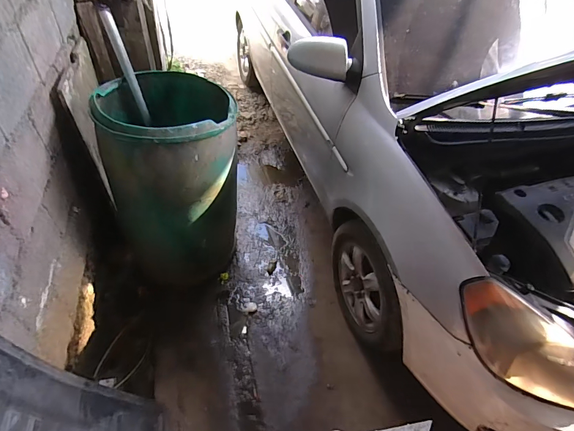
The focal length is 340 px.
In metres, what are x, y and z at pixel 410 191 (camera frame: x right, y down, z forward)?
(0.432, -0.084, 1.197)

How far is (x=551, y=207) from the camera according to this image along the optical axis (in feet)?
3.768

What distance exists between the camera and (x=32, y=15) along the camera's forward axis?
4.137ft

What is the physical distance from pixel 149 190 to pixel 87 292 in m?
0.563

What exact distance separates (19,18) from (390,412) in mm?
2065

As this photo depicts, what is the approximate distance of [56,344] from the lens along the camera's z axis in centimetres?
115.7

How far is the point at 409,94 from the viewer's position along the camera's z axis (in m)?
1.326

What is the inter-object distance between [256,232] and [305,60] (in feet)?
3.416

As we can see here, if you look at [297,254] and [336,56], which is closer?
[336,56]

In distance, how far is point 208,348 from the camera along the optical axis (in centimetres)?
164.4

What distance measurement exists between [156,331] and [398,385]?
44.62 inches

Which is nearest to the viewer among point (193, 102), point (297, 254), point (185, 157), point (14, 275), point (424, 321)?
point (14, 275)

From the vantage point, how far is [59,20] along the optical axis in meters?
1.524

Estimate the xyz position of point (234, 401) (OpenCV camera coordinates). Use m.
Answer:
(-0.220, 0.781, 1.446)

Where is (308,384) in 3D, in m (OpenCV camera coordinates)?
(0.090, 0.717, 1.462)

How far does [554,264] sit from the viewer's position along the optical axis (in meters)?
1.081

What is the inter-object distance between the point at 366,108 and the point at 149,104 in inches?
38.45

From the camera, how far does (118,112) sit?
1.518m

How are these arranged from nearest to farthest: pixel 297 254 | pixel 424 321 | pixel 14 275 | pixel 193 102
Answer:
pixel 14 275
pixel 424 321
pixel 193 102
pixel 297 254

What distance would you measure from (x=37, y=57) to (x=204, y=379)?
57.04 inches

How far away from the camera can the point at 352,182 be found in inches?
55.36

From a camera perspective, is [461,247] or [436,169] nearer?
[461,247]

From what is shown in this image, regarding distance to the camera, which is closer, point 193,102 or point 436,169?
point 436,169
